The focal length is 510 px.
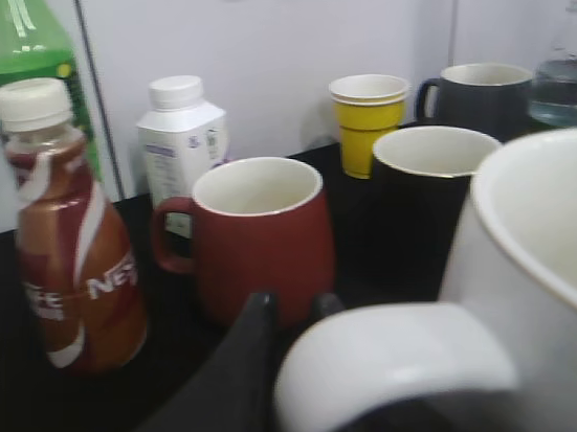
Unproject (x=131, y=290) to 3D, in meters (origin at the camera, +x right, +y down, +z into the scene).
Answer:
(-0.086, 0.041, 0.284)

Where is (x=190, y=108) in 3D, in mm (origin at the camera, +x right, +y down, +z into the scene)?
(-75, -82, 386)

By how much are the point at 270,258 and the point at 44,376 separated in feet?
0.459

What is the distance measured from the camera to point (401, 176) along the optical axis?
1.025 feet

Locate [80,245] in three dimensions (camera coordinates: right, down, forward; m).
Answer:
(-0.103, 0.014, 0.256)

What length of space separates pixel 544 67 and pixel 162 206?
32.4 cm

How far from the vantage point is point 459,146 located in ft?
1.159

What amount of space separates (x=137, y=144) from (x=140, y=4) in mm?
122

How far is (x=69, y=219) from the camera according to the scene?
0.829ft

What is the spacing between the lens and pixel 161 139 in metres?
0.381

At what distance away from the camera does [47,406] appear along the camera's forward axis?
27.0cm

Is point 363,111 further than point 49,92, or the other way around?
point 363,111

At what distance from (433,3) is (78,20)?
38.2 centimetres

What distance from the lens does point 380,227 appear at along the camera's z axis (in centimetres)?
33.6

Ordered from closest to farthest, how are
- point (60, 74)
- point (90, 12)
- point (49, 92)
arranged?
1. point (49, 92)
2. point (60, 74)
3. point (90, 12)

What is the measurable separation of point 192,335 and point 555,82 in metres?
0.337

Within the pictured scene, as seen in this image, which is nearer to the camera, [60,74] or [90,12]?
[60,74]

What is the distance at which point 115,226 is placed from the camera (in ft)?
0.893

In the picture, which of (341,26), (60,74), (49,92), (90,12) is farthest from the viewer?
(341,26)

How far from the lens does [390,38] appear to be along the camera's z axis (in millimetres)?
567

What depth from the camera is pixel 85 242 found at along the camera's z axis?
0.257 meters

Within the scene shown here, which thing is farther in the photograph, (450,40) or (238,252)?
(450,40)

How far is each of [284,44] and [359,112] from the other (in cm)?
11.2
